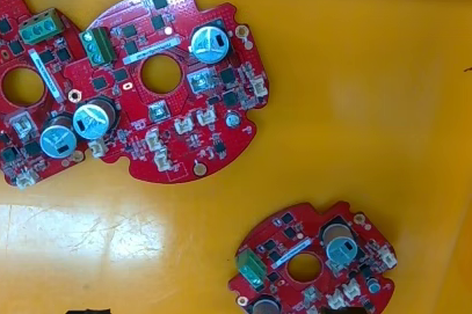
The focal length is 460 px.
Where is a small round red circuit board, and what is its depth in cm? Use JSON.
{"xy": [343, 256], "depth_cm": 23.6}
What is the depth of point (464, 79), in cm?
22.8
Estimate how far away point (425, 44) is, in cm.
22.0
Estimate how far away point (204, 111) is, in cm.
21.9
